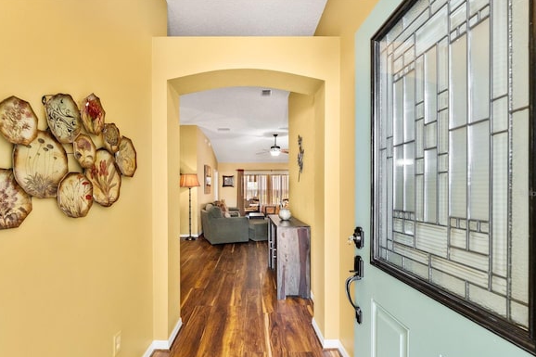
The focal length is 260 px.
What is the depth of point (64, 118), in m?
1.031
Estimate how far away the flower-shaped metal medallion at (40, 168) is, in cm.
93.0
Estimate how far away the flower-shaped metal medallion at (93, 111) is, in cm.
121.2
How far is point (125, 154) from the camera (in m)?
1.542
